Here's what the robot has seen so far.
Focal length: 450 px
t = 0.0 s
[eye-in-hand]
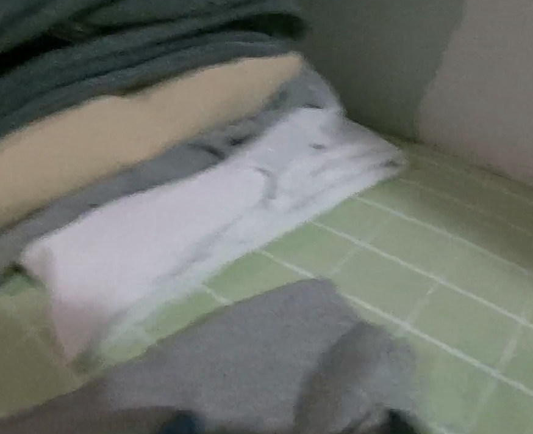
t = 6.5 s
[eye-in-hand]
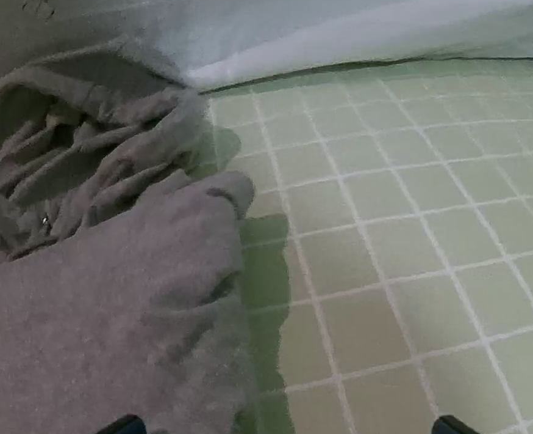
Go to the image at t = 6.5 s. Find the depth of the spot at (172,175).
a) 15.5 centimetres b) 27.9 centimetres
b)
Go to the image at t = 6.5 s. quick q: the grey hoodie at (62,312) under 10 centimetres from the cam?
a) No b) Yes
a)
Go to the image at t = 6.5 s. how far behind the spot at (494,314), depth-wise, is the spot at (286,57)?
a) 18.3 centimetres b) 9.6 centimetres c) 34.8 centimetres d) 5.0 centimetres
a)
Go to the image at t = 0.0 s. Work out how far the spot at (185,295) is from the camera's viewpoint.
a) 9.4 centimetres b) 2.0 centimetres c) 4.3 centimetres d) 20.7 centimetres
d)
